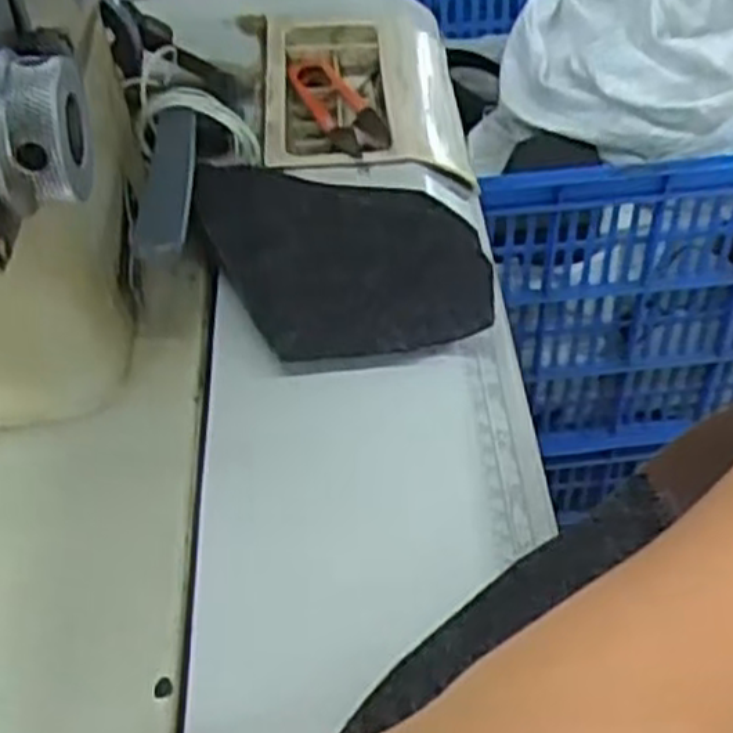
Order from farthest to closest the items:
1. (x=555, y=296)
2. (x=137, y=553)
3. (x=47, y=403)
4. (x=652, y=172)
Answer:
(x=555, y=296)
(x=652, y=172)
(x=47, y=403)
(x=137, y=553)

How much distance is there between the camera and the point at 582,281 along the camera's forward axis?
2.574 feet

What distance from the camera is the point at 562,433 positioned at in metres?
0.91

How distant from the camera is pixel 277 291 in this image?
1.308ft

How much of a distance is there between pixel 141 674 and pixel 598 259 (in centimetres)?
56.0

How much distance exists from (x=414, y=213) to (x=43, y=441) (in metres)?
0.17

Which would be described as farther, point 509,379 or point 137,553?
point 509,379

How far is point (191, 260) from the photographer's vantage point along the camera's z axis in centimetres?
42.6

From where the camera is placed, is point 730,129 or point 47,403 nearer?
point 47,403

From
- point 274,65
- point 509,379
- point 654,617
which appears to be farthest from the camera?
point 274,65

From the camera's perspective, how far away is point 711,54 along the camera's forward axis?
752mm

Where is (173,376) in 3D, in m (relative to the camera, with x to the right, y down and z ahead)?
(-0.072, 0.004, 0.386)

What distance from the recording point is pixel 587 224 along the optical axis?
791mm

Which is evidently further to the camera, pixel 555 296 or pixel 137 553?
pixel 555 296

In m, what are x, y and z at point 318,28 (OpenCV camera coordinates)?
(-0.026, -0.186, 0.564)

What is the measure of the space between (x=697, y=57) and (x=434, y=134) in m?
0.34

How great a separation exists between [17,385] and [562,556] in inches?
7.71

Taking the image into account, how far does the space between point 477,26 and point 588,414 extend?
397 mm

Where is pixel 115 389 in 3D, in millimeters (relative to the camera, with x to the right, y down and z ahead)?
(-92, 8, 377)

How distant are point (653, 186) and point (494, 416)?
1.329 feet

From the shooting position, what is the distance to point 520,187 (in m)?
0.71

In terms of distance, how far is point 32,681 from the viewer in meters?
0.30

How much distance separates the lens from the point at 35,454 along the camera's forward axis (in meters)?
0.36
